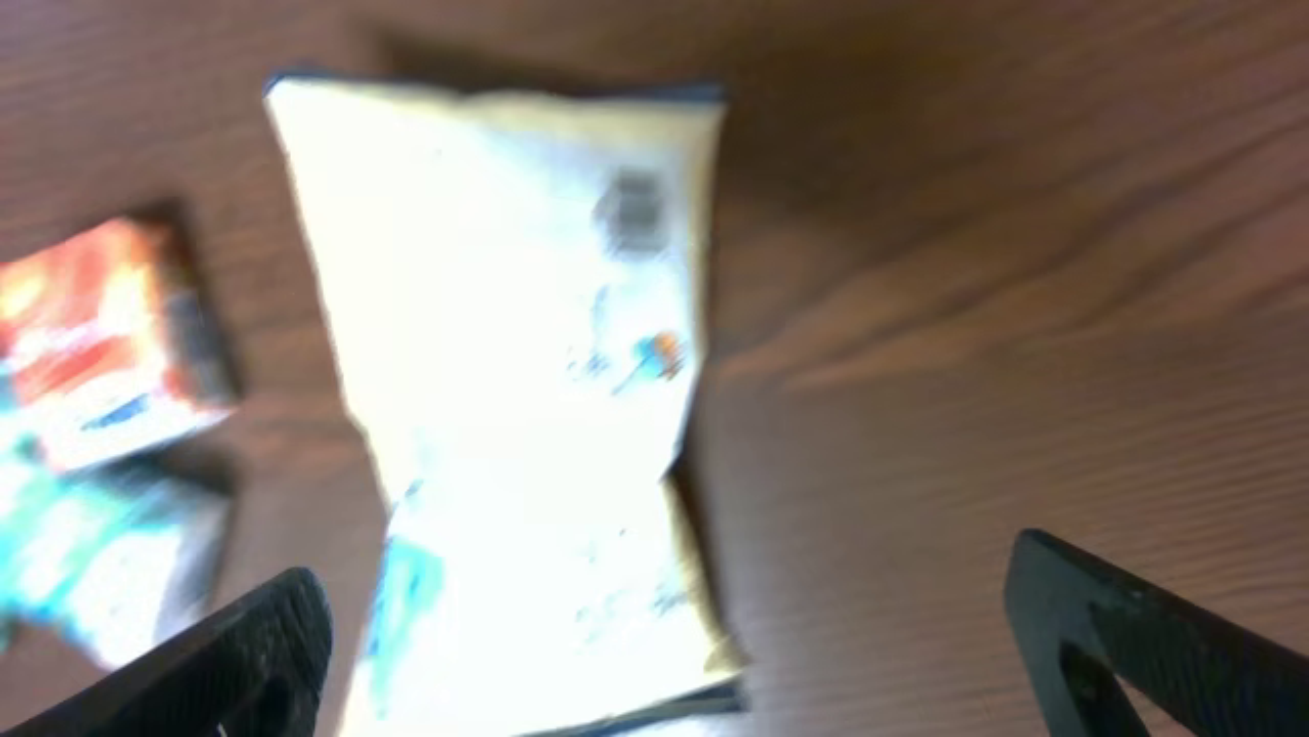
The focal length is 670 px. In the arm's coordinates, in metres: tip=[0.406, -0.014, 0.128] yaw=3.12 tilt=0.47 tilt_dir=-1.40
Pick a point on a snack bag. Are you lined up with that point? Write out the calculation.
Snack bag: pixel (107, 334)
Going straight down, the gripper lands at: (687, 480)
Offset right in the image ~ -0.194 m
Offset up in the image ~ 0.047 m
Image right, in the arm's axes = (cos(yaw), sin(yaw)) = (cos(3.12), sin(3.12)) = (-1.000, 0.022)
Image up, in the arm's axes = (-sin(yaw), cos(yaw)) = (-0.022, -1.000)
Move = offset right * image right + offset up * image up = -0.194 * (-1.000, 0.022) + 0.047 * (-0.022, -1.000) = (0.193, -0.051) m
New position = tip + move = (0.406, -0.014) + (0.193, -0.051) = (0.599, -0.065) m
Distance to move = sqrt(0.193**2 + (-0.051)**2) = 0.200 m
Lined up (within 0.02 m)? 0.200 >= 0.02, so no
